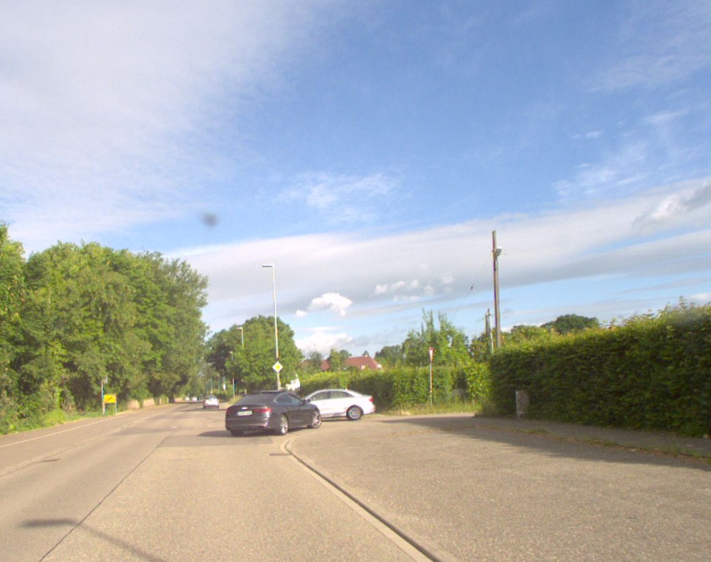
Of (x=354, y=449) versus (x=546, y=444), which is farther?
(x=354, y=449)

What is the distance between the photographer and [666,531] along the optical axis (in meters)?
6.18

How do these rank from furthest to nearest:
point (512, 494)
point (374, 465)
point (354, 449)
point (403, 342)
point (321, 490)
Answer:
point (403, 342), point (354, 449), point (374, 465), point (321, 490), point (512, 494)

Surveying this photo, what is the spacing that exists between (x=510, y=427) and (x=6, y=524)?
499 inches

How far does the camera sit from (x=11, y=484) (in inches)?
415

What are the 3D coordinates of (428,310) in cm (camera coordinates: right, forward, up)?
(423, 4233, -200)

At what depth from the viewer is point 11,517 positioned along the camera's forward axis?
721cm

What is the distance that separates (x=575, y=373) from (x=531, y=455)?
17.6 ft

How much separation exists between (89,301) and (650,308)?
4617cm

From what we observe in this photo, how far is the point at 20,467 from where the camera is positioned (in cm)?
1297

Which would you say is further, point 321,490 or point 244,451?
point 244,451

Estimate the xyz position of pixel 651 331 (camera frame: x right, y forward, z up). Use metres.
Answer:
(5.61, 14.18, -1.13)

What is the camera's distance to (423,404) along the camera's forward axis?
98.3 feet

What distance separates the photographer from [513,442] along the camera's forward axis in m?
13.8

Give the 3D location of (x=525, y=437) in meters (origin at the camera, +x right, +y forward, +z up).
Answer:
(3.51, 14.34, -3.39)

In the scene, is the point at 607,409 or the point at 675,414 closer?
the point at 675,414

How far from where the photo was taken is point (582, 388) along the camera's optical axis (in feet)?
52.9

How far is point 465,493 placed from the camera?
332 inches

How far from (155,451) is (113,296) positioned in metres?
38.1

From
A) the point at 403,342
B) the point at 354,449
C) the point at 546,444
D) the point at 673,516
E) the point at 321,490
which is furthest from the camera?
the point at 403,342

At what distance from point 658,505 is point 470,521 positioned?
2.03m

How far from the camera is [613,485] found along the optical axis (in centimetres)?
858

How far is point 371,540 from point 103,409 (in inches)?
1781
